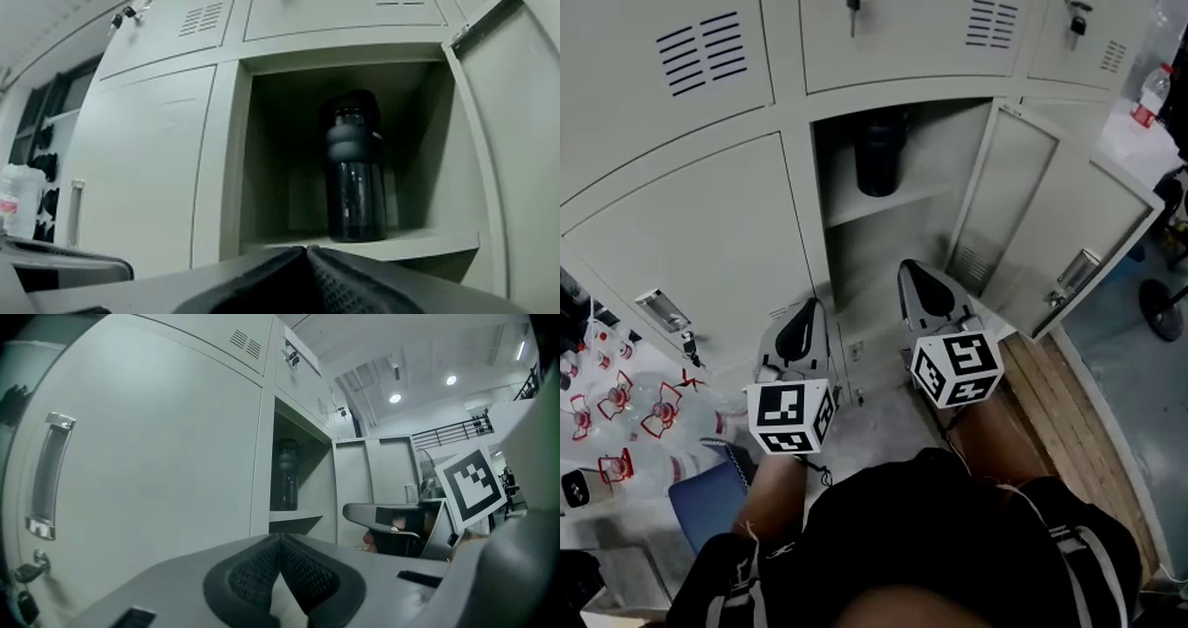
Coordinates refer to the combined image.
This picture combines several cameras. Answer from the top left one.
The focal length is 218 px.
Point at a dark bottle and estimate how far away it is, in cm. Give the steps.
Position in the image: (355, 167)
Opposite edges: (322, 169), (384, 164)
Span in the image = √((384 - 322)² + (169 - 164)²) = 62 px
Actual span ≈ 8.5 cm
Distance from the camera = focal length · actual span / span in the image = 218 · 8.5 / 62 = 29.9 cm
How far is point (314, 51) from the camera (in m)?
0.25
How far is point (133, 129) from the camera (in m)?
0.25
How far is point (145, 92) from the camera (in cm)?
26.8
